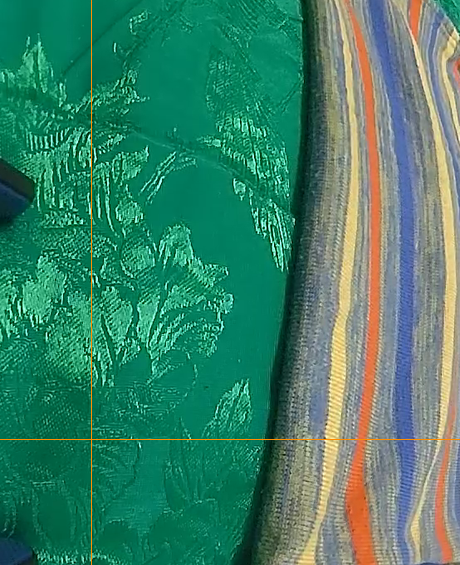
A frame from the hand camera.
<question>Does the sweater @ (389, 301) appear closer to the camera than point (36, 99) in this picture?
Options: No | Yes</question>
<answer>No</answer>
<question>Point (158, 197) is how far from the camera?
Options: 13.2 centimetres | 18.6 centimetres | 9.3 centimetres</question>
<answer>13.2 centimetres</answer>
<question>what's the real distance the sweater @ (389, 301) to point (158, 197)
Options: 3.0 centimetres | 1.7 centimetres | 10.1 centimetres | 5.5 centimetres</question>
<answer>10.1 centimetres</answer>
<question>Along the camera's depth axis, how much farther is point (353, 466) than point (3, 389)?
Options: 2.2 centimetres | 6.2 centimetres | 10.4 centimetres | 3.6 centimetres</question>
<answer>6.2 centimetres</answer>
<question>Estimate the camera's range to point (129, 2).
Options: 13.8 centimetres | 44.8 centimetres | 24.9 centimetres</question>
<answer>13.8 centimetres</answer>
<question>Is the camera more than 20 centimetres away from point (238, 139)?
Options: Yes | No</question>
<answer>No</answer>
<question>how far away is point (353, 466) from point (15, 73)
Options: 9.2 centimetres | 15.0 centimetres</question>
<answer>15.0 centimetres</answer>
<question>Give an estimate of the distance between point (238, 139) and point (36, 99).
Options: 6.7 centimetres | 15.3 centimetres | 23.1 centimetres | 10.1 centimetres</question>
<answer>6.7 centimetres</answer>
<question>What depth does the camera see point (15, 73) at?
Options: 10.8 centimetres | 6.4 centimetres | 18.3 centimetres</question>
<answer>10.8 centimetres</answer>
